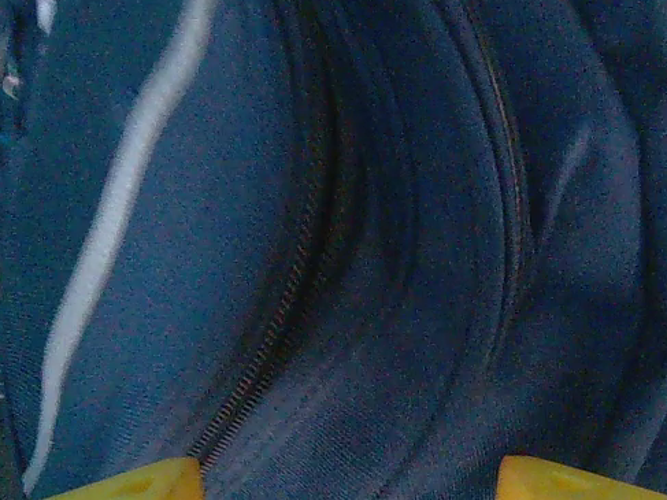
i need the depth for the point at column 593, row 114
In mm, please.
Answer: It's 137mm away.
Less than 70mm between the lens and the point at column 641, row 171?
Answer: no
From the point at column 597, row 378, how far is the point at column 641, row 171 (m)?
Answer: They're about 0.055m apart.
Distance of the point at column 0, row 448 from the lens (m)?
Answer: Estimated at 0.721m.
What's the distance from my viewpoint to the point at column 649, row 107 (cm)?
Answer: Close to 13.9cm.
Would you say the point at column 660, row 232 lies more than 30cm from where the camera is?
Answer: no
